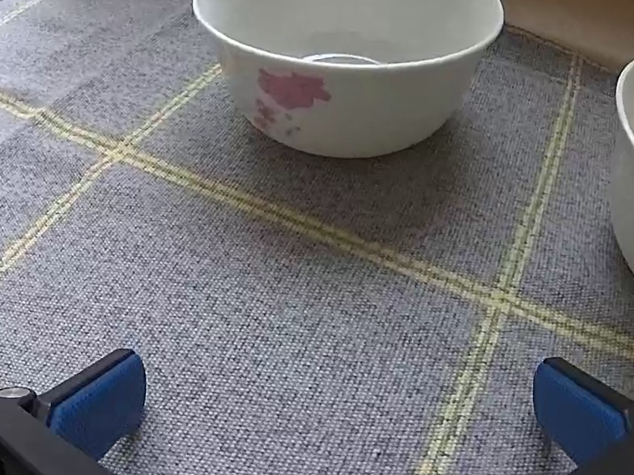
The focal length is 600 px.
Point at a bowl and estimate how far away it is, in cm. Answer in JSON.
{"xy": [351, 45], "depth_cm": 25.0}
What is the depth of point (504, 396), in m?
0.153
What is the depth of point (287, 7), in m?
0.237
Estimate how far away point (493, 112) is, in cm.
24.0
